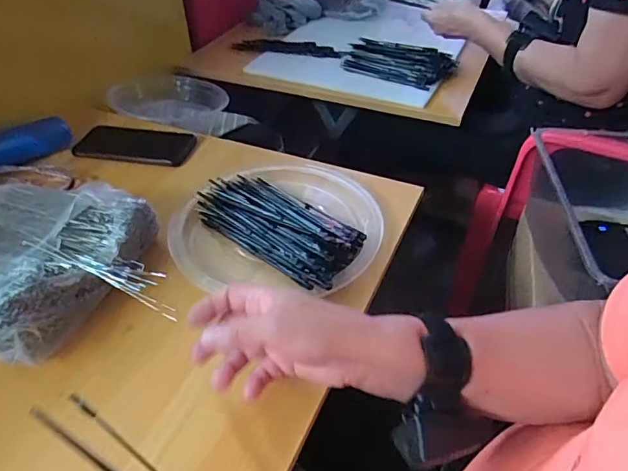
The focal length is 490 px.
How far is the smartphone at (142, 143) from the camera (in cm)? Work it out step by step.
Edge pixels: (79, 140), (194, 151)
True span parallel to the image plane ≈ 16.8 cm
Apparent span = √((194 - 79)² + (151 - 140)²) = 116 px
Depth = focal length × true span / apparent span = 490 × 16.8 / 116 = 71.0 cm
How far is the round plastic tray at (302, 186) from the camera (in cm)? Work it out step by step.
Edge pixels: (168, 225), (384, 233)
True span parallel to the image plane ≈ 24.7 cm
Apparent span = √((384 - 168)² + (233 - 225)²) = 216 px
Depth = focal length × true span / apparent span = 490 × 24.7 / 216 = 56.0 cm
